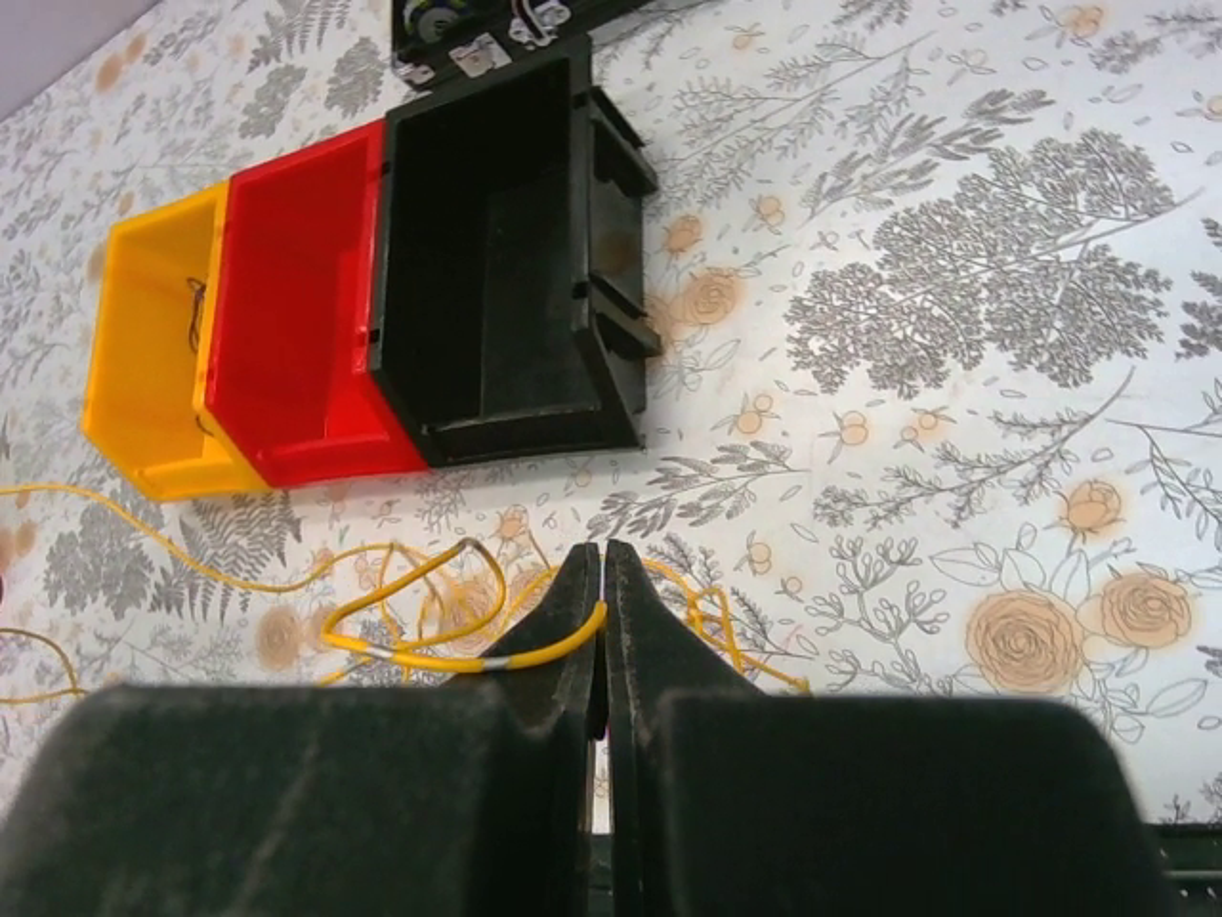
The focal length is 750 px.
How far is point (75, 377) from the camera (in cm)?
62.6
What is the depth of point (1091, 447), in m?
0.28
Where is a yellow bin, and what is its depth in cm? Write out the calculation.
Position in the image: (142, 419)
Opposite edges: (143, 215), (179, 500)
Span in the image = √((179 - 143)² + (500 - 215)²) = 287 px
Physical span ≈ 18.2 cm
Distance from the camera = focal length × physical span / span in the image = 750 × 18.2 / 287 = 47.6 cm
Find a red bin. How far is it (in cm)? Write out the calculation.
Position in the image: (291, 392)
Opposite edges: (281, 158), (321, 480)
Span in the image = √((321 - 281)² + (480 - 158)²) = 324 px
Physical span ≈ 18.0 cm
Distance from the camera = focal length × physical span / span in the image = 750 × 18.0 / 324 = 41.7 cm
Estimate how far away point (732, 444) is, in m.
0.35
